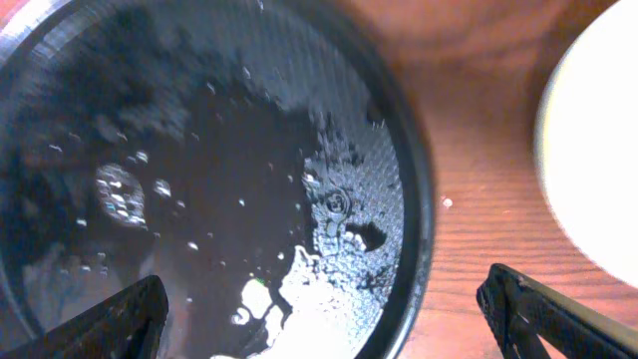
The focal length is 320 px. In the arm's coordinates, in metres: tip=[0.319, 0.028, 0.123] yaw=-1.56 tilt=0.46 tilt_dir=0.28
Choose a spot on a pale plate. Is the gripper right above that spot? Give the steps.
Pale plate: at (598, 150)
Going straight down, the gripper lands at: (341, 230)
Gap right in the image ≈ 0.165 m
Gap up in the image ≈ 0.056 m
Image right, in the arm's axes = (cos(yaw), sin(yaw)) = (cos(-1.56), sin(-1.56)) = (0.011, -1.000)
Image up, in the arm's axes = (-sin(yaw), cos(yaw)) = (1.000, 0.011)
Move = gap right × image right + gap up × image up = 0.165 × (0.011, -1.000) + 0.056 × (1.000, 0.011) = (0.058, -0.164) m
New position = tip + move = (0.319, 0.028) + (0.058, -0.164) = (0.377, -0.136) m
Distance to move = √(0.058² + (-0.164)²) = 0.174 m
Lined up (within 0.02 m)? 0.174 ≥ 0.02, so no
